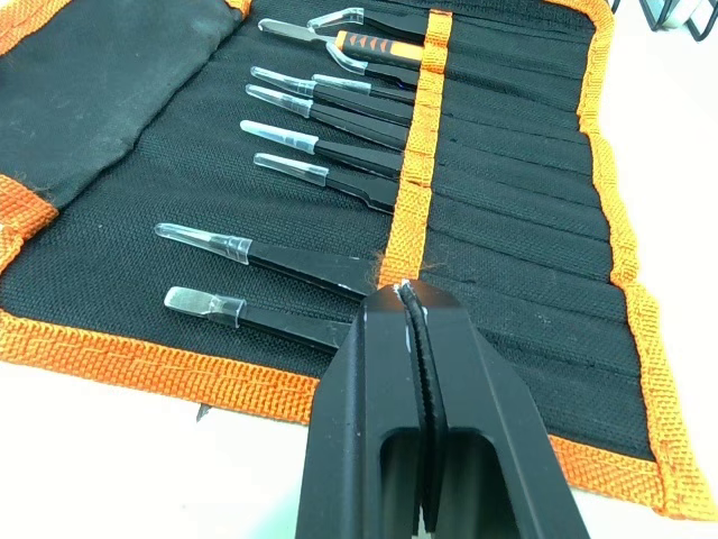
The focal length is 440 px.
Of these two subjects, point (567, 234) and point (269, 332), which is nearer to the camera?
point (269, 332)

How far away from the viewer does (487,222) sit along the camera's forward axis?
12.7 centimetres

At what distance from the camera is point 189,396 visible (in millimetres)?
93

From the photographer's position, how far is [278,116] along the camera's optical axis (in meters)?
0.15

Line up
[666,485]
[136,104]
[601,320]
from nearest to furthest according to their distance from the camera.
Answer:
[666,485]
[601,320]
[136,104]

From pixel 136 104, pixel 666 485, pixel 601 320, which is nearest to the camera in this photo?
pixel 666 485

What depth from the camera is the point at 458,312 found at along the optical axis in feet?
0.25

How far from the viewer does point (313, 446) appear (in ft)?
0.19

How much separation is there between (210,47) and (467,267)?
12.9cm

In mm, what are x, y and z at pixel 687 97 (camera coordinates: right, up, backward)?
(148, 77, -198)

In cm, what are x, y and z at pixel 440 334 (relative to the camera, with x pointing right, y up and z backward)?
(1.3, -1.0, -7.1)

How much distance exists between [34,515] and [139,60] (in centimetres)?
14.3

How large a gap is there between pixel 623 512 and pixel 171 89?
0.564ft

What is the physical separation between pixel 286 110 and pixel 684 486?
0.485 feet

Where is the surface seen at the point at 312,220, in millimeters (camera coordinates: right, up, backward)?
(-13, 13, -124)

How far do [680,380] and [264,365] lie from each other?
0.10 m

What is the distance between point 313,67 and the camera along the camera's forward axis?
0.17 m

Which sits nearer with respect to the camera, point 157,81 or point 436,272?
point 436,272

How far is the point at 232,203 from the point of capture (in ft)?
0.40

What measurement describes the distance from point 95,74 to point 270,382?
12.7cm

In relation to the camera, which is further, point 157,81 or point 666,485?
point 157,81

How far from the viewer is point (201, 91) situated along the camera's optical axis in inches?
6.12

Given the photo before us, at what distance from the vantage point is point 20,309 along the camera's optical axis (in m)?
0.10
